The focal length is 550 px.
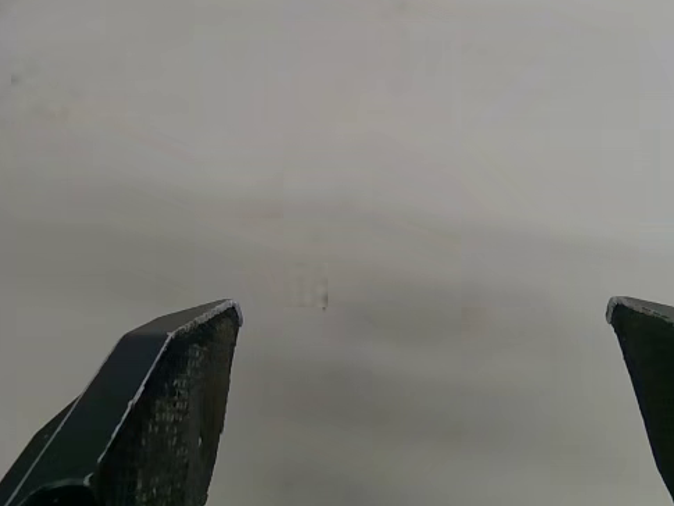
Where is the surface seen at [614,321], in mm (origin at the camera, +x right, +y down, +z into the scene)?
(51, 12, 95)

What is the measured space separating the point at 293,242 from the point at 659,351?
124mm

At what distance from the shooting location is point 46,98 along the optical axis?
0.23m

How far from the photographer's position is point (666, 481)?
7.7cm

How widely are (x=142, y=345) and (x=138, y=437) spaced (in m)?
0.01

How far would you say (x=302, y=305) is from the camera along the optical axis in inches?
6.56

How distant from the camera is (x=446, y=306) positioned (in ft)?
0.53

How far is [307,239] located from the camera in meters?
0.18

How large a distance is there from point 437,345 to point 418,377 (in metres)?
0.01

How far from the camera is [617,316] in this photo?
9.4 centimetres

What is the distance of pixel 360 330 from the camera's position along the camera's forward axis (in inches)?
6.25

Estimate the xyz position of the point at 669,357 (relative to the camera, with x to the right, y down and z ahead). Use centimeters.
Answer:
(5.0, 1.6, 7.7)

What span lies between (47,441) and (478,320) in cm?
12.0

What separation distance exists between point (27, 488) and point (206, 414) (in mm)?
29

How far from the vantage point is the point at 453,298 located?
164 mm

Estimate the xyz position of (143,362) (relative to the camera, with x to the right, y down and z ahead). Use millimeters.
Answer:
(-24, 14, 68)

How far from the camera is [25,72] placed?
24.3 cm
